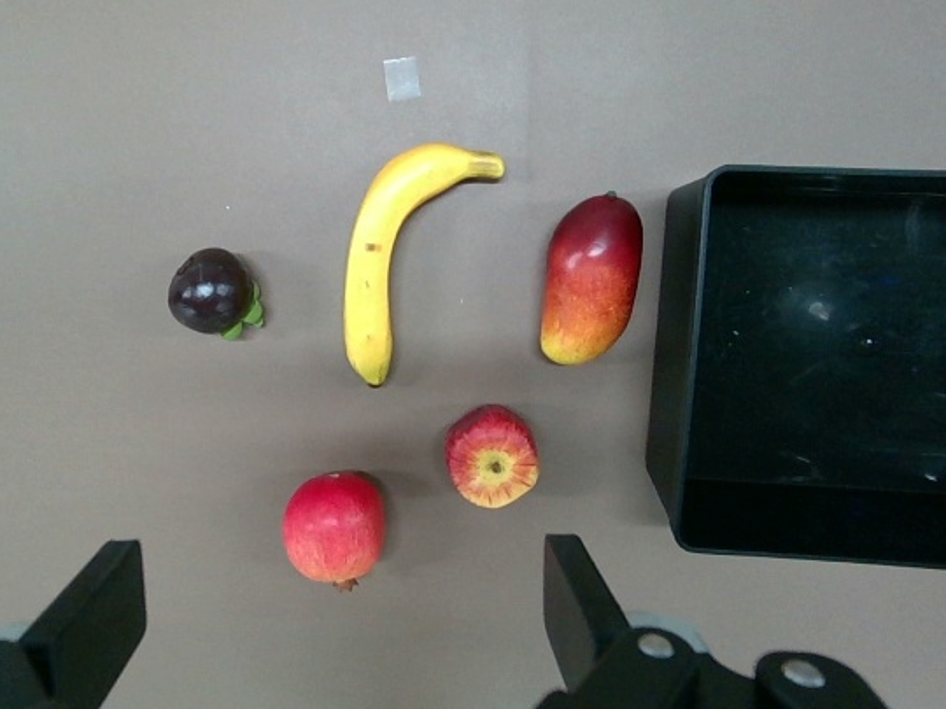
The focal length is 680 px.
**You're looking through the wrist camera. How would you move to aim straight at the dark purple fruit (mm)?**
left: 114, then up: 35

**Along the approach direction, how far must the gripper still advance to reach the red mango (mm)?**
288

**The yellow banana, left or right of the fingertips, and how much (mm)?**
right: 34

**Relative to the gripper, is the red mango on the left? (Y/N)**
N.

**How far is the small red-yellow apple at pixel column 487, row 447 from the end of the gripper fingers (mm)?**
315

**In the approach direction, what's the distance between the fingertips and the yellow banana (mm)?**
319

